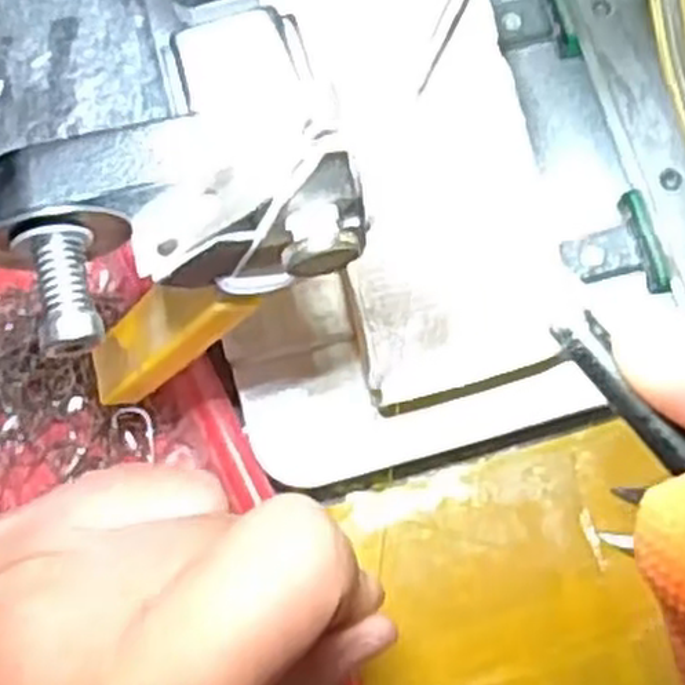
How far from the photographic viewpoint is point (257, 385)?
0.262 m

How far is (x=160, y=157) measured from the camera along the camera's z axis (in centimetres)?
15.4

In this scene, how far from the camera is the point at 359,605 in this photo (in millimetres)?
194

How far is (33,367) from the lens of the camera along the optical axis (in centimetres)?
27.3

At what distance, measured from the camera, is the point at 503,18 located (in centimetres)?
27.4

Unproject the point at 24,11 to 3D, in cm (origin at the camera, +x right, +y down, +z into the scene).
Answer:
(-10.1, -10.6, 30.8)

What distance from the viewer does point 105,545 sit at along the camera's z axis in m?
0.182

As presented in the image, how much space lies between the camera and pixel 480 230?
0.265m

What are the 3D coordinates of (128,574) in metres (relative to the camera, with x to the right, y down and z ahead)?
(-0.037, 0.039, 0.174)

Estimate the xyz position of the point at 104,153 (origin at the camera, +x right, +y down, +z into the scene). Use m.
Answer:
(-0.037, -0.030, 0.154)

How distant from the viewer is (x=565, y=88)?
0.899ft

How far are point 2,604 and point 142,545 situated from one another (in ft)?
0.081

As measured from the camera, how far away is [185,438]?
0.276 meters
